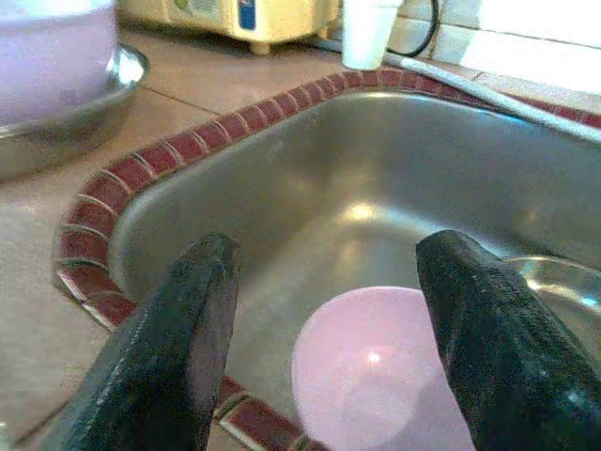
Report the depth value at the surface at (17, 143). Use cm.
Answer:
15.1
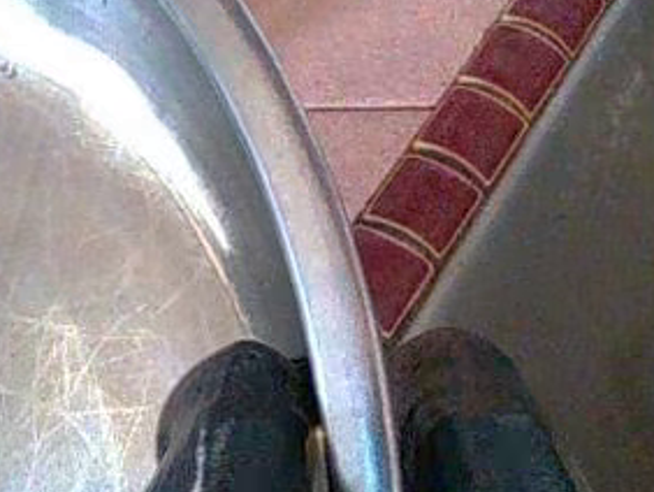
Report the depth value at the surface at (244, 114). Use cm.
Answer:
8.5
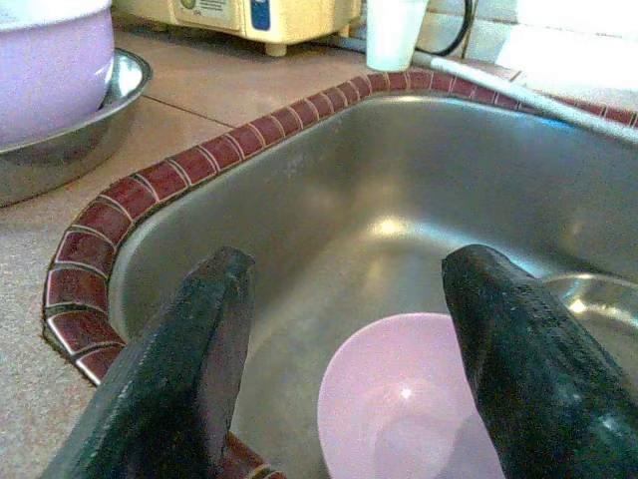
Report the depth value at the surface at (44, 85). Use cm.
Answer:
14.4
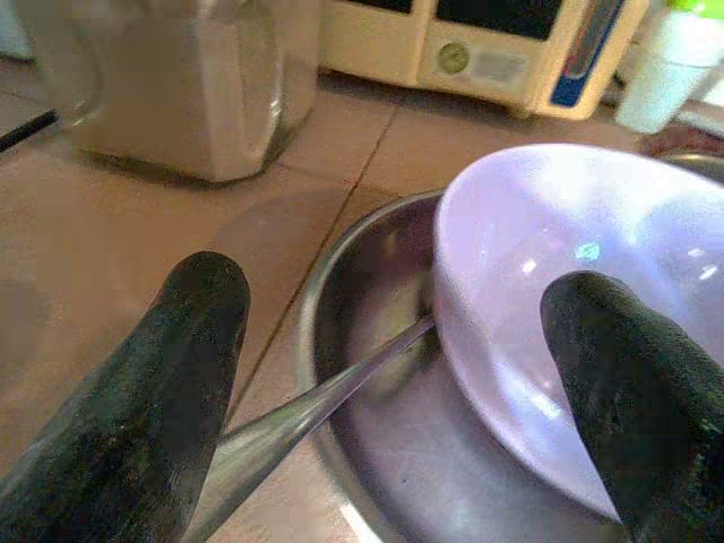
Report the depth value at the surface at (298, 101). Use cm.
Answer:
25.8
